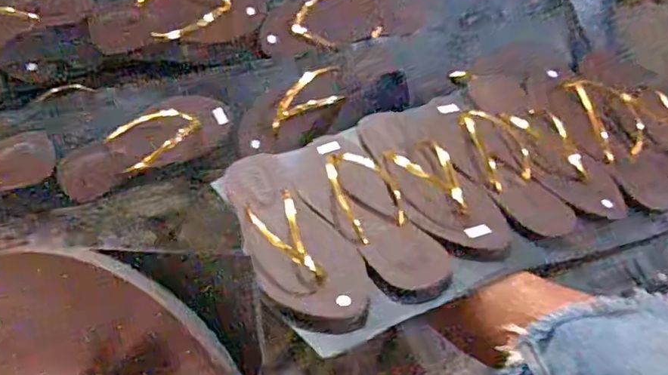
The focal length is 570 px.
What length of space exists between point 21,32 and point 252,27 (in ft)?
1.114

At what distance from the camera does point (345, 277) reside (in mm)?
548

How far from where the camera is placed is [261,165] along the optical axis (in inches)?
27.30

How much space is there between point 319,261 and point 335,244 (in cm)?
2.7

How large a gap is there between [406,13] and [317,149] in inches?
11.74

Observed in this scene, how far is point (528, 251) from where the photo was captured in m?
0.594

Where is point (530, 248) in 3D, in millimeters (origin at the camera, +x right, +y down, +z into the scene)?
(198, 63, 596)

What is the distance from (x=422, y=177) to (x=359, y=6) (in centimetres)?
35.6

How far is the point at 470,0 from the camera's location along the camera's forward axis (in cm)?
87.5

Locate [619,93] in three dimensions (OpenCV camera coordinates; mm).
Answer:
(362, -119, 757)

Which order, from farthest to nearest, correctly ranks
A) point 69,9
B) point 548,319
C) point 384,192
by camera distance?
point 69,9, point 384,192, point 548,319

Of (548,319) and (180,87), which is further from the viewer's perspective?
(180,87)

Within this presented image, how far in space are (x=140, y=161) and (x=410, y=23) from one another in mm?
442

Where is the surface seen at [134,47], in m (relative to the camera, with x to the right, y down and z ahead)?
(-0.293, -0.206, 0.826)

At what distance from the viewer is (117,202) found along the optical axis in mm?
748

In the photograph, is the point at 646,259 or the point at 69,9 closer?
the point at 646,259

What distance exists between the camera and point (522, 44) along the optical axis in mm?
829

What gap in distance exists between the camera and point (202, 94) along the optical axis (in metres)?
0.797

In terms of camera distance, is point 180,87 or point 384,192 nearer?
point 384,192

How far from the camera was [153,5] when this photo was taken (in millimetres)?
836

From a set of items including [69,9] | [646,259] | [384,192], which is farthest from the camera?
[69,9]

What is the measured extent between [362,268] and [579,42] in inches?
19.76

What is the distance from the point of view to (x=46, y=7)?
0.826 metres
